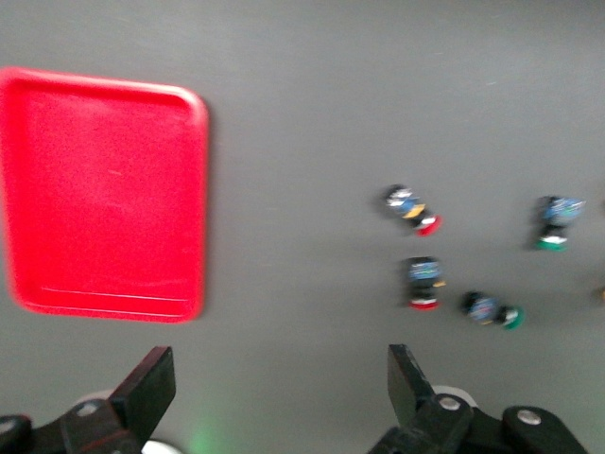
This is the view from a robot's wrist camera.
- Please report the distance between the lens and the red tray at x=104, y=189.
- 51.3 centimetres
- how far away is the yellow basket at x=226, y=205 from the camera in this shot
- not in this picture
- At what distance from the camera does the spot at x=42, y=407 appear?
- 59.9 centimetres
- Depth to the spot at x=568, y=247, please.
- 56.0 centimetres
